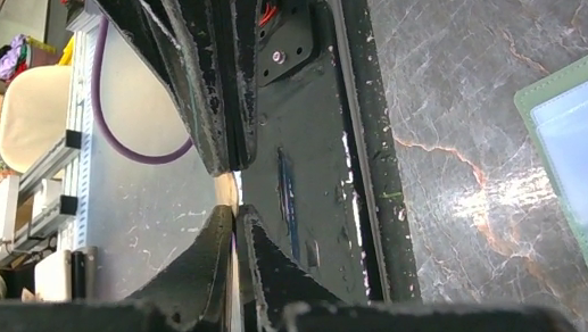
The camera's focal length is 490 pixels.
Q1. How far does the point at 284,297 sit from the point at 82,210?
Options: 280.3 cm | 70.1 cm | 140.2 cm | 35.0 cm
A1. 70.1 cm

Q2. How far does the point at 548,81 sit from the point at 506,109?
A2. 2.5 cm.

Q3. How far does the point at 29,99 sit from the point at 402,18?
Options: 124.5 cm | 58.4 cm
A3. 124.5 cm

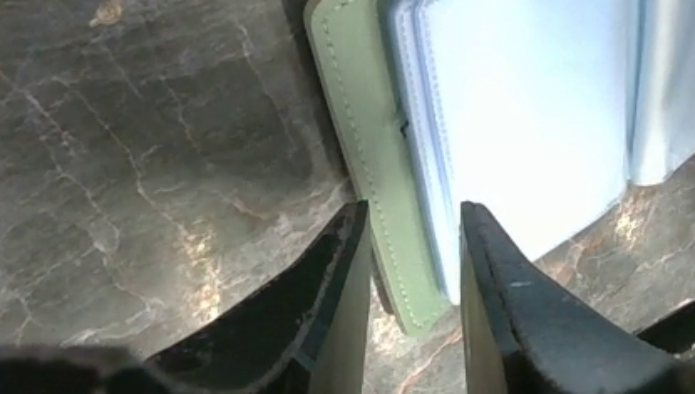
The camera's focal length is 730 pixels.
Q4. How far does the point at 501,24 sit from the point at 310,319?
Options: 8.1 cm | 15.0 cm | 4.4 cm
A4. 8.1 cm

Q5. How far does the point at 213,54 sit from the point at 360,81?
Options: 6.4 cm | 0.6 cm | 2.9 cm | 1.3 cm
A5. 2.9 cm

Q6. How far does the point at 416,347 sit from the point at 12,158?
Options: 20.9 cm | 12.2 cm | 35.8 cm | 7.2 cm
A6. 12.2 cm

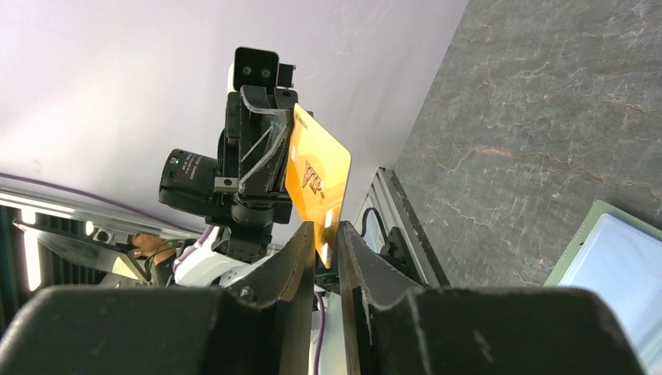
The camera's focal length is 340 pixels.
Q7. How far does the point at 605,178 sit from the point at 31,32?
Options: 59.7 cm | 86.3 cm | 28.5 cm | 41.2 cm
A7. 86.3 cm

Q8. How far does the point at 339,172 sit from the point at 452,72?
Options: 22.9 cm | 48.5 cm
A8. 48.5 cm

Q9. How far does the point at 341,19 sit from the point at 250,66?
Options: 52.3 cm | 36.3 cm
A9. 36.3 cm

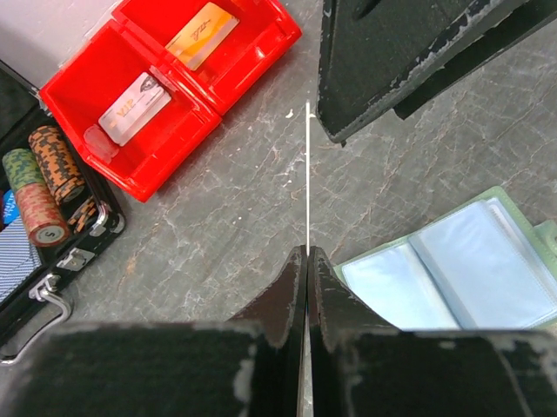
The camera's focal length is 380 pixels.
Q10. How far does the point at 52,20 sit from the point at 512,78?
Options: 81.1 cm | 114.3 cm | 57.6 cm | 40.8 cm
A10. 57.6 cm

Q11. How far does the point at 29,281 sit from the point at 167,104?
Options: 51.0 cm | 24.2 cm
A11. 24.2 cm

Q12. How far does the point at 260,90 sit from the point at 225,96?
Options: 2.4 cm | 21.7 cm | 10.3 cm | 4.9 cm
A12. 4.9 cm

